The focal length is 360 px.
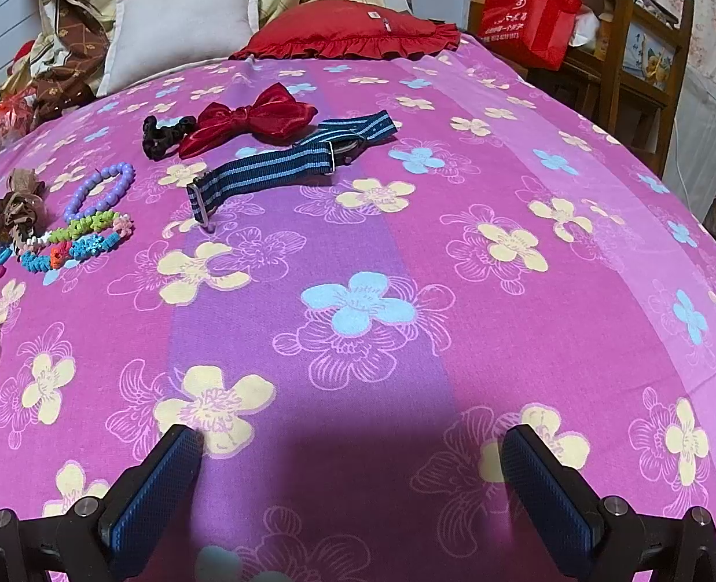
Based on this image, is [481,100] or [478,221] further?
[481,100]

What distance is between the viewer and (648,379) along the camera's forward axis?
0.123 m

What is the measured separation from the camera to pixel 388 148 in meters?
0.244

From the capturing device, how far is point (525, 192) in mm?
216

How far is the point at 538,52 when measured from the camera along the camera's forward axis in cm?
69.6

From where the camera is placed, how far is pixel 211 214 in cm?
18.8

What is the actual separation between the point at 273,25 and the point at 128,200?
573mm

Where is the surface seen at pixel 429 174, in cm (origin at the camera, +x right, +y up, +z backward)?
(4.6, 7.6, -22.1)

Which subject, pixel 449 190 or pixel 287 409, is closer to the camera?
pixel 287 409

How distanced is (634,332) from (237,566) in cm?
19.9

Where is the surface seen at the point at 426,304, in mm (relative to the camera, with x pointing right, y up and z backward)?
(29, -6, -148)

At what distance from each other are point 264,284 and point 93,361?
0.288 ft

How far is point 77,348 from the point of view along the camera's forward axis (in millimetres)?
128

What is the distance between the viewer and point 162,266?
0.162 meters

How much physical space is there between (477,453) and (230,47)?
866 millimetres

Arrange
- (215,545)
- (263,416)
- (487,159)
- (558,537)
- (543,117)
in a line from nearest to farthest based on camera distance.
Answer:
(558,537) → (215,545) → (263,416) → (487,159) → (543,117)

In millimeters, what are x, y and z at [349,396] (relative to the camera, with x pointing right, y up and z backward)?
(-3, -37, -120)

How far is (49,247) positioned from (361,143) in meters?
0.233

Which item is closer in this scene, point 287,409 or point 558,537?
point 558,537

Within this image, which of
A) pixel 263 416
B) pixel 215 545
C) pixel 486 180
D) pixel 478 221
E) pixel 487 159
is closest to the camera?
pixel 215 545

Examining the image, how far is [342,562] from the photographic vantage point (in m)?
0.082

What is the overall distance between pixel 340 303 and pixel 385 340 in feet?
0.084

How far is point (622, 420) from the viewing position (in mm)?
111
